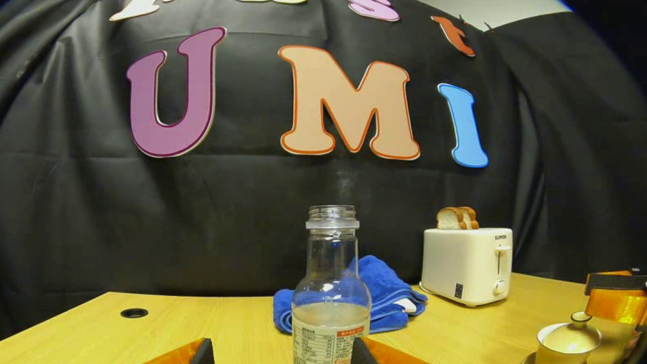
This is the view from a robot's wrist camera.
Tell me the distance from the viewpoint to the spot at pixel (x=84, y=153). 414 mm
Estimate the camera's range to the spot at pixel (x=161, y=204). 458 mm
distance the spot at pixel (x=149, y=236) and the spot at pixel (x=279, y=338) 353 mm
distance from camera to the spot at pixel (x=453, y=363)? 210 mm
